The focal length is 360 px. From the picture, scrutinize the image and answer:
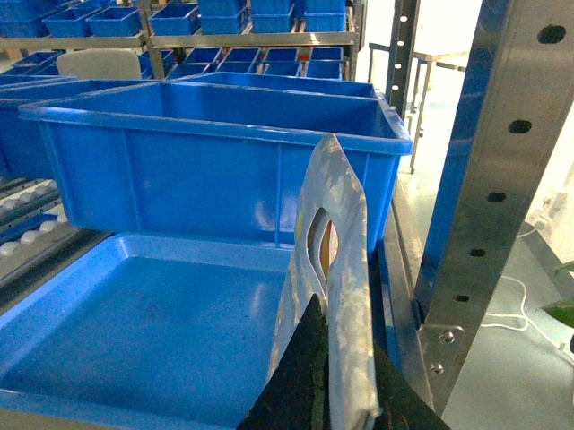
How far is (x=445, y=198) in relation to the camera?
27.8cm

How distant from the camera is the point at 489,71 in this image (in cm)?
20.9

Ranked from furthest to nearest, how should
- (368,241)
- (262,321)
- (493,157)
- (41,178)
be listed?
1. (41,178)
2. (368,241)
3. (262,321)
4. (493,157)

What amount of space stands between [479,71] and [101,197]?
17.81 inches

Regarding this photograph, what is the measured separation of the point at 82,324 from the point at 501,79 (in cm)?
41.6

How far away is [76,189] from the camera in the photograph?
0.475 m

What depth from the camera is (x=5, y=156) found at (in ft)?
2.460

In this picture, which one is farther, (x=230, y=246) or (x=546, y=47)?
(x=230, y=246)

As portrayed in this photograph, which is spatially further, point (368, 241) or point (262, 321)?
point (368, 241)

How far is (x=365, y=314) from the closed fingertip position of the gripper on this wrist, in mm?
27

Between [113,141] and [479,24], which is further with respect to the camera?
[113,141]

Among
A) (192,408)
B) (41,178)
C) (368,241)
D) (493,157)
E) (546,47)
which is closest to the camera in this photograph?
(546,47)

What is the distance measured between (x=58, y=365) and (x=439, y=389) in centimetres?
36.6

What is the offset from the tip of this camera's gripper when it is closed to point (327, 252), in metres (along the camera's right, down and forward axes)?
(0.002, -0.013, 0.021)

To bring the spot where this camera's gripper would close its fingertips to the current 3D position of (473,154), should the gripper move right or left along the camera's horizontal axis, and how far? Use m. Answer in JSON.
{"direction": "right", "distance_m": 0.106}

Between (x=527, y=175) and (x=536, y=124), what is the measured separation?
3.4 cm

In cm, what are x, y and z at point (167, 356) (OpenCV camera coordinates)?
(-12.0, 12.4, 33.5)

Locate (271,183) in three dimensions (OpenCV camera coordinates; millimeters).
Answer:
(-29, -49, 427)

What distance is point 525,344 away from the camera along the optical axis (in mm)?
1234

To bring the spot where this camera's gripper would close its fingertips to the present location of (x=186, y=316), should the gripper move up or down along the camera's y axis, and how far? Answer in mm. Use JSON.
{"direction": "down", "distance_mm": 75}

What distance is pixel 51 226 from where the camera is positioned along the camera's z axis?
57.6 cm

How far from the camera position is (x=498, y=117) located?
21.8cm

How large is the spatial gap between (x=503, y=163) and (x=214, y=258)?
34.4 cm

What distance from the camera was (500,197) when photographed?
24.5 centimetres

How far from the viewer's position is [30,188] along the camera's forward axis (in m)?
0.716

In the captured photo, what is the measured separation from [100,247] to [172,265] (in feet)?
0.299

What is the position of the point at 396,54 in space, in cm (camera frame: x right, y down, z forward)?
(22.2, -37.5, 78.7)
